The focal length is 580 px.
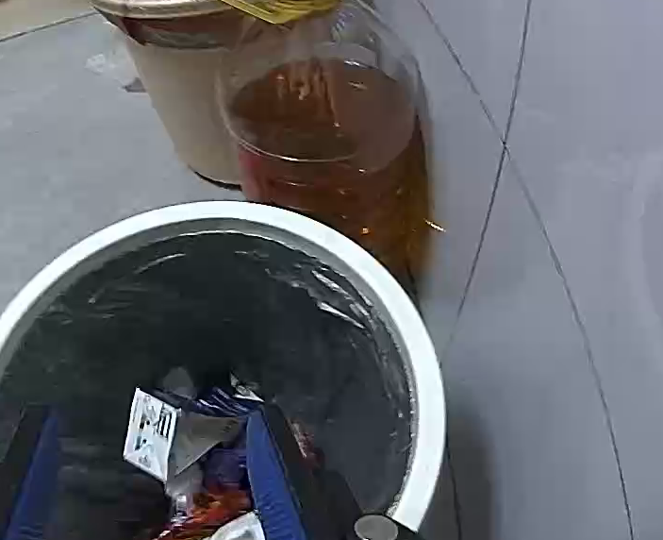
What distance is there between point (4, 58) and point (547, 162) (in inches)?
39.59

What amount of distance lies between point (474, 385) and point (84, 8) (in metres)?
0.94

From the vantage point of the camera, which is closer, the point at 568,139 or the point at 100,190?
the point at 568,139

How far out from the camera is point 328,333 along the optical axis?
35.3 centimetres

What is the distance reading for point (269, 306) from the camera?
1.205 feet

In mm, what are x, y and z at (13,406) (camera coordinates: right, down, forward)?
(-174, 79, 284)

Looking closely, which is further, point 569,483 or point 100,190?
point 100,190

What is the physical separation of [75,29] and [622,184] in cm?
100.8

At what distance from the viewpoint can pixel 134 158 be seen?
0.73 metres

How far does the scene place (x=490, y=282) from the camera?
362mm

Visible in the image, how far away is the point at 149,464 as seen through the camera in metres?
0.35

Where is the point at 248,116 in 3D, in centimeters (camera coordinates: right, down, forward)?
(-6.0, -11.8, 43.4)

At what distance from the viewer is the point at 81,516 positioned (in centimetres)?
31.1

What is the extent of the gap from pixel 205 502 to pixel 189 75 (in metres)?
0.38

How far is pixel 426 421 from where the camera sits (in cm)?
25.9

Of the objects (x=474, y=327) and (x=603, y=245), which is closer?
(x=603, y=245)

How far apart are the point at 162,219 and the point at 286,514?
263 mm

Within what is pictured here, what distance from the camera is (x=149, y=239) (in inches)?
12.90

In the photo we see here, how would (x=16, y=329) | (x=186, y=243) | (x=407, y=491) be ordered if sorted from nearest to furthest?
1. (x=407, y=491)
2. (x=16, y=329)
3. (x=186, y=243)

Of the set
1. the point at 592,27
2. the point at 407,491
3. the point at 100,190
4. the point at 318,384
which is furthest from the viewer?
the point at 100,190

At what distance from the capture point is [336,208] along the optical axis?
1.492ft

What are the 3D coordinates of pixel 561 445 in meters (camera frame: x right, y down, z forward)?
(0.121, 0.084, 0.268)

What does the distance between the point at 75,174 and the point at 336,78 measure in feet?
1.43
